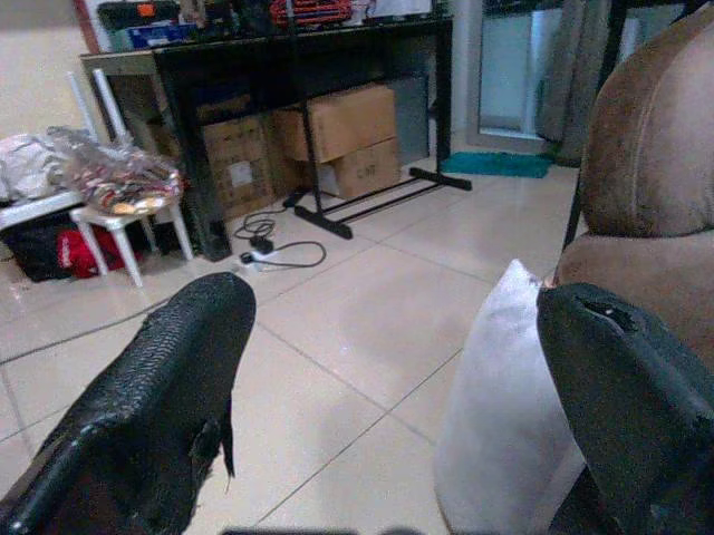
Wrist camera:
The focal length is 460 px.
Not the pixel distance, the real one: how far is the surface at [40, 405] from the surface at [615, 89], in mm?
1339 mm.
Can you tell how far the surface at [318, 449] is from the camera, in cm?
89.0 cm.
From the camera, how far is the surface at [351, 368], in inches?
42.4 in.
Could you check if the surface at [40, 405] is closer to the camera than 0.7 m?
No.
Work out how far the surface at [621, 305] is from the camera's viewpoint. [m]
0.080 m.
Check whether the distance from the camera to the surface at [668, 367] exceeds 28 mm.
Yes.
